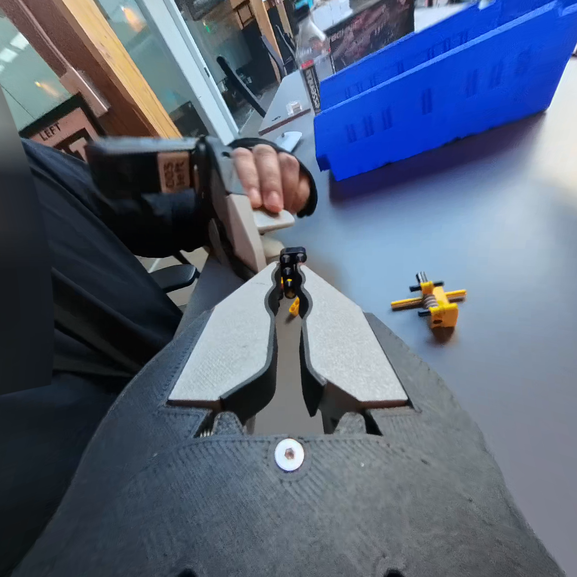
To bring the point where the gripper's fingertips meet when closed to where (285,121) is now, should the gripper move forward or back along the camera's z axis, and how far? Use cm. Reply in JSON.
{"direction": "forward", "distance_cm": 62.7}

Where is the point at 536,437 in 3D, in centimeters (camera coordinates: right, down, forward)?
(13.2, 8.0, 12.9)

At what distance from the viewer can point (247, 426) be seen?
0.194m

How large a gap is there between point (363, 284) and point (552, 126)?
29.3cm

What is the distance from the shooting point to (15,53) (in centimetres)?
241.1

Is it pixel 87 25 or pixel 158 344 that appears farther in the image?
pixel 87 25

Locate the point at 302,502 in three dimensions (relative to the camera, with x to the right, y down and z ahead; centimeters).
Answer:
(0.3, 3.8, 4.3)

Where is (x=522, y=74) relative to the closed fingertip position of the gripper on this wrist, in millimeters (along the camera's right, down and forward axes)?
(262, -225, 118)

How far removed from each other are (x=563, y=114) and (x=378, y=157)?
20.3 centimetres

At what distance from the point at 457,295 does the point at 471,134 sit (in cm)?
27.6

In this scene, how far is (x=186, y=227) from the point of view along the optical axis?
426 mm

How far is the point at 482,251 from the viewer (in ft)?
0.698

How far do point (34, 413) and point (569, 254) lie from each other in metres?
0.481

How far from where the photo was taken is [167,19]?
3497mm

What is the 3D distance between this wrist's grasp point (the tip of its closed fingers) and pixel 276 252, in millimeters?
68

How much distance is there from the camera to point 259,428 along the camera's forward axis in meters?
0.191

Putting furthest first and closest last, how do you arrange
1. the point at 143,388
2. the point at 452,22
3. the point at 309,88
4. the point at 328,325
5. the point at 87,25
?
the point at 87,25, the point at 309,88, the point at 452,22, the point at 328,325, the point at 143,388

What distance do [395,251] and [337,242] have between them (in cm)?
7.1

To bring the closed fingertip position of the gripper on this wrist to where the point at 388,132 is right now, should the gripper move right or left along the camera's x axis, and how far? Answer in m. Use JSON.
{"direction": "right", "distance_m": 0.137}

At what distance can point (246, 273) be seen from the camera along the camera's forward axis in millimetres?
174

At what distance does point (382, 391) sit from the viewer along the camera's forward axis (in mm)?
67

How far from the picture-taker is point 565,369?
5.57 inches

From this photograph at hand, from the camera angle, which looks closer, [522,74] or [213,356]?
[213,356]

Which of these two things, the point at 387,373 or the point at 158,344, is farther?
the point at 158,344

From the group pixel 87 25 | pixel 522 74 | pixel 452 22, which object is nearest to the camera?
pixel 522 74

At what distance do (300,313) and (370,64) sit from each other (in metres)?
0.523

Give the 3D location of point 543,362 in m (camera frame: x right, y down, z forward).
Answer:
(0.155, 0.045, 0.148)
